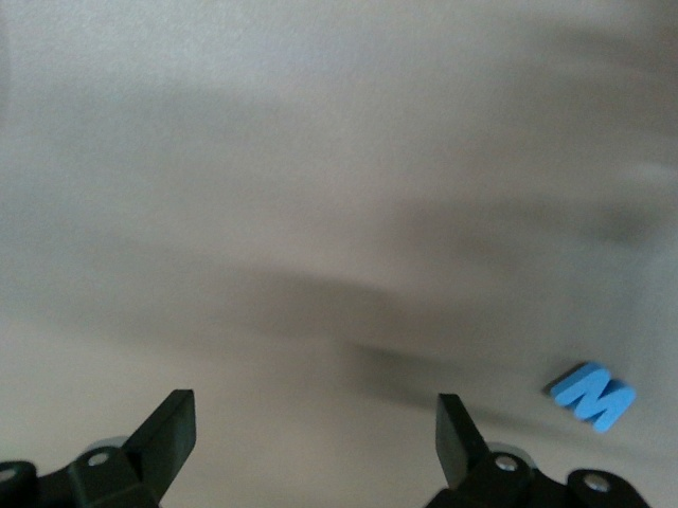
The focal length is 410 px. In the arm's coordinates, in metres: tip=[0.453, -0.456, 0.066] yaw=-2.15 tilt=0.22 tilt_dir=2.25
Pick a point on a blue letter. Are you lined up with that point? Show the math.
Blue letter: at (599, 399)
Going straight down, the gripper lands at: (333, 328)
Error right in the image ~ 0.150 m
Error up in the image ~ -0.038 m
Image right, in the arm's axes = (cos(yaw), sin(yaw)) = (cos(-2.15), sin(-2.15)) = (-0.547, -0.837)
Image up, in the arm's axes = (-sin(yaw), cos(yaw)) = (0.837, -0.547)
Move = error right * image right + error up * image up = 0.150 * (-0.547, -0.837) + (-0.038) * (0.837, -0.547) = (-0.114, -0.105) m
Target = tip + move = (0.453, -0.456) + (-0.114, -0.105) = (0.339, -0.561) m
Length of the move = sqrt((-0.114)**2 + (-0.105)**2) = 0.155 m
Lined up (within 0.02 m)? 0.155 >= 0.02, so no
